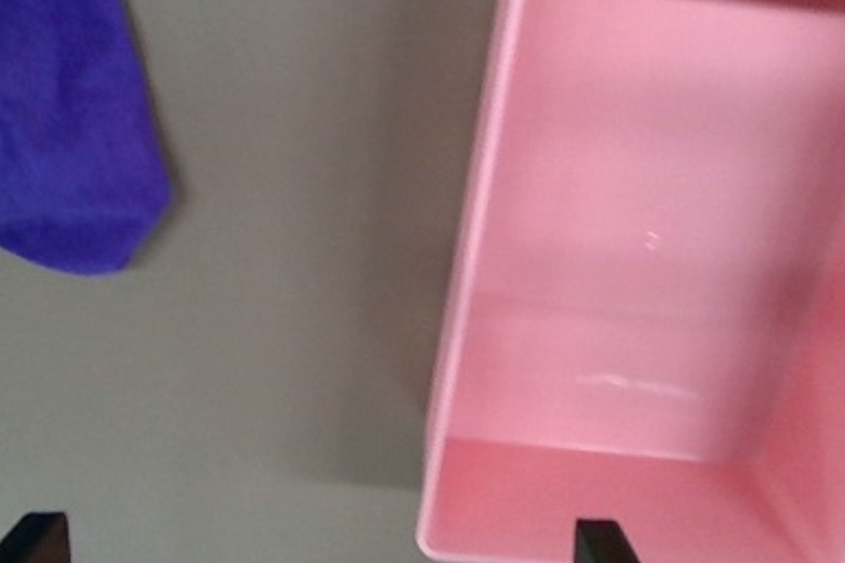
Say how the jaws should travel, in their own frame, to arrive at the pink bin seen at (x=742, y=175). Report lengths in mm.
right by 215, then up by 50, then forward by 323
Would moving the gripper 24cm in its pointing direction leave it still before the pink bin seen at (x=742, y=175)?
Yep.
